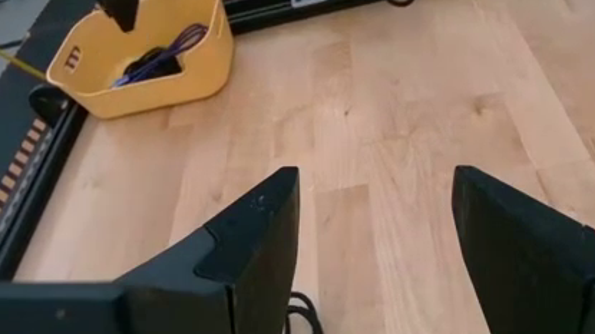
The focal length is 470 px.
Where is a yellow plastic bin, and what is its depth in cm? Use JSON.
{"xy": [102, 49], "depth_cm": 61.1}
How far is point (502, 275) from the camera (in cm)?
8.1
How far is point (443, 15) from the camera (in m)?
0.556
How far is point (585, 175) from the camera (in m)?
0.369
